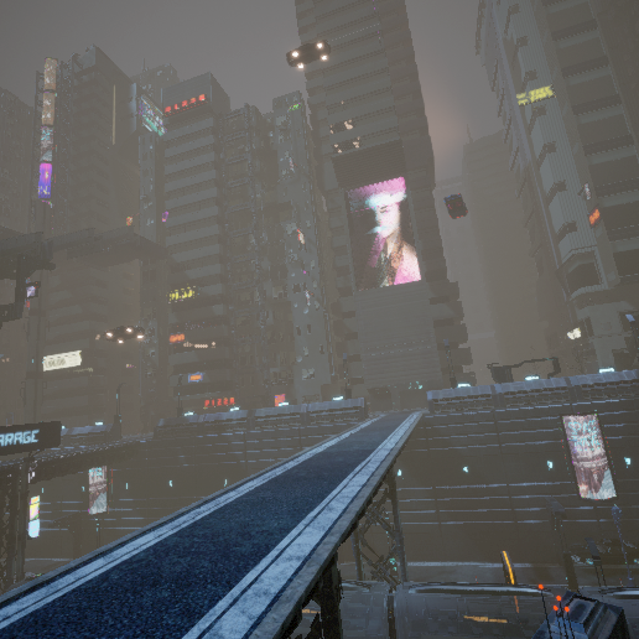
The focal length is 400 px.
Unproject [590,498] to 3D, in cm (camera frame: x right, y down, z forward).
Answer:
(2075, 1369, 3094)

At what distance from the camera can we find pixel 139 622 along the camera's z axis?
5.20 metres

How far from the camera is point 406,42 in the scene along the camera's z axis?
5875 centimetres

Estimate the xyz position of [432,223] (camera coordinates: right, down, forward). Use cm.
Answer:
(1512, -1293, 5280)

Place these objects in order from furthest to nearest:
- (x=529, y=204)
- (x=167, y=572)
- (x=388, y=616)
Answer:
1. (x=529, y=204)
2. (x=388, y=616)
3. (x=167, y=572)

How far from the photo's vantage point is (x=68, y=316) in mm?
66518

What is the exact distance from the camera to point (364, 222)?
238 feet

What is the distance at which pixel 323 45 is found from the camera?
127ft

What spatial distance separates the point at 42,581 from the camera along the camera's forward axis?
6.84 metres

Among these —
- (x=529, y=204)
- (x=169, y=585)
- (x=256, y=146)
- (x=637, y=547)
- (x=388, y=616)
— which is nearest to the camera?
(x=169, y=585)

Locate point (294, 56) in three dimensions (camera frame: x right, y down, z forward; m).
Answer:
(-2.61, -26.67, 39.31)

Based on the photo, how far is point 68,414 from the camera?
64.4 metres

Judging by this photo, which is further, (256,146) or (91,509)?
(256,146)

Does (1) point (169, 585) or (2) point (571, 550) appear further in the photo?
(2) point (571, 550)

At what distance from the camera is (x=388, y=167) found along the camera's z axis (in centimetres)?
5169

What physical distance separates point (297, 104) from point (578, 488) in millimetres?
59258

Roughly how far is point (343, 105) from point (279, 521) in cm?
5549

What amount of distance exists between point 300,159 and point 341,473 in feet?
177

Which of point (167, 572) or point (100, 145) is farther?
point (100, 145)

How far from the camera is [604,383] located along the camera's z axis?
32925mm

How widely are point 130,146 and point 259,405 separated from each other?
5723 centimetres

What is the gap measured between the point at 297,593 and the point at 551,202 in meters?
64.6

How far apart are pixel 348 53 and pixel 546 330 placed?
5593cm
